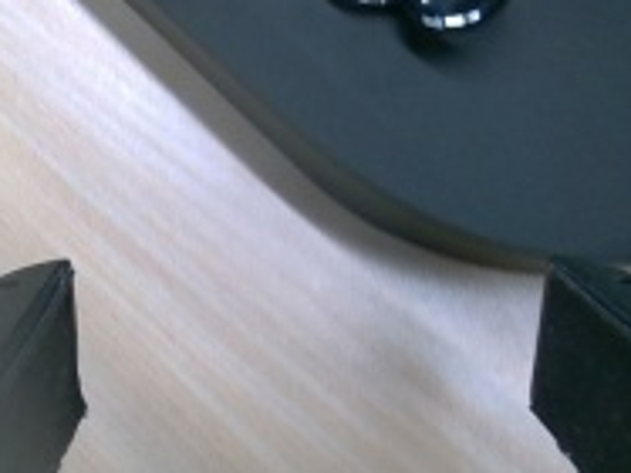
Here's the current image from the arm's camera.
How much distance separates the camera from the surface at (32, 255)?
About 157 millimeters
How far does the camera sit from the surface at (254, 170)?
About 161 millimeters
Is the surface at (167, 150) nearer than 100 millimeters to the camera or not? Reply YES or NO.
NO
